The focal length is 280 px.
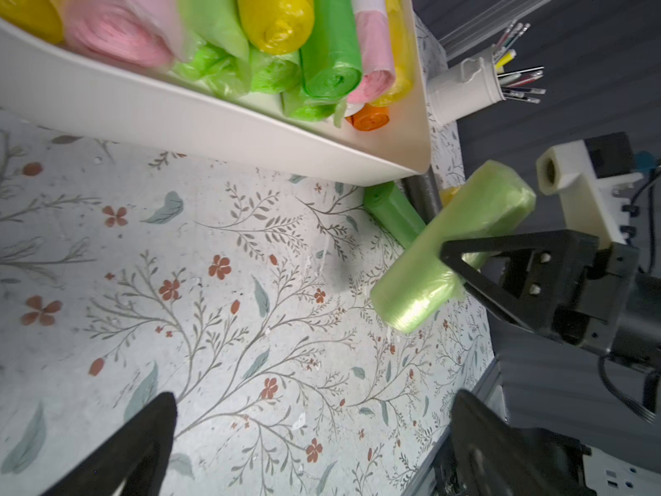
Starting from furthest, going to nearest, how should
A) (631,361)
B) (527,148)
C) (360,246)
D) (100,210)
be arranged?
1. (527,148)
2. (360,246)
3. (631,361)
4. (100,210)

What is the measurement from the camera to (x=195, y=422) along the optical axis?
0.550 feet

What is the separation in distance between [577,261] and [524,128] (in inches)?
23.78

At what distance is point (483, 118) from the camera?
0.696 meters

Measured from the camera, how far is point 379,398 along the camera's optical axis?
318 mm

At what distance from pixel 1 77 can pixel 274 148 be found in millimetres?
119

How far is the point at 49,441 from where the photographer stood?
11.9cm

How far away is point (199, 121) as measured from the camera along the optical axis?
0.132 metres

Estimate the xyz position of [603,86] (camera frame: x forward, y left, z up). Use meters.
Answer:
(0.567, -0.516, 0.288)

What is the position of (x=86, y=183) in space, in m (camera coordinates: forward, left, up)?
(0.140, 0.131, 0.033)

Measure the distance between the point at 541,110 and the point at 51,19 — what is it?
0.788m

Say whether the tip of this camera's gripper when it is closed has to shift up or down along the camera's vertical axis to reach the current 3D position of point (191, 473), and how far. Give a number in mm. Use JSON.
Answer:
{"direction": "down", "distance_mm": 77}

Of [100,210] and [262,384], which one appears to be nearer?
[100,210]

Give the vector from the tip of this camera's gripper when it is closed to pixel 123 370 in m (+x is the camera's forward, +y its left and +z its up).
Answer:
(0.048, 0.106, -0.012)

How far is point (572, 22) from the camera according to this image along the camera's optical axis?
588 mm

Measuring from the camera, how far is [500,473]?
7.4 centimetres

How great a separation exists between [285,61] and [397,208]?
0.618 ft

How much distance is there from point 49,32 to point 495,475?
0.238m

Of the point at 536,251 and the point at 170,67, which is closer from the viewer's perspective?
the point at 170,67

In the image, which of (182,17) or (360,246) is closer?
(182,17)

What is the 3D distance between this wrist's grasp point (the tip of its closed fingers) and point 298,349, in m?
0.147

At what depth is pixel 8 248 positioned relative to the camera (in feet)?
0.380

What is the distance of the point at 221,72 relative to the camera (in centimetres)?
19.1

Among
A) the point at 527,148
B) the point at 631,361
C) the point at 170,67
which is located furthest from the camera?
the point at 527,148

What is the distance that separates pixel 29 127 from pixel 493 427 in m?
0.221

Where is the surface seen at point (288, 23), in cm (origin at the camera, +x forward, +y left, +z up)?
(16.9, 2.6, 12.9)

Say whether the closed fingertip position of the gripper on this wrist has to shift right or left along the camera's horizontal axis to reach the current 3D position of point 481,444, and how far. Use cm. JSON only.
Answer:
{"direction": "right", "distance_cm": 4.9}
